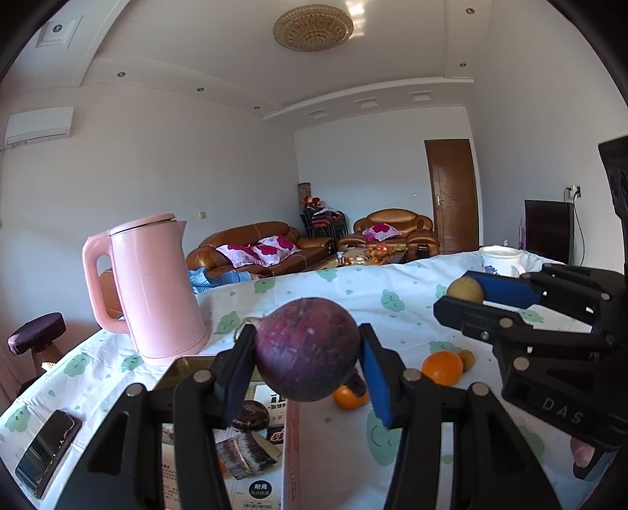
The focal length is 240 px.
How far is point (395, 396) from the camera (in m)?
0.068
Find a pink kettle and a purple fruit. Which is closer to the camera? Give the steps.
Pink kettle: pixel (155, 288), depth ≈ 30.7 cm
Purple fruit: pixel (307, 349), depth ≈ 8.9 cm
Depths: 8.9 < 30.7
Closer: purple fruit
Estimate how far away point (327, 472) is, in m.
0.141
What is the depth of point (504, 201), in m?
2.391
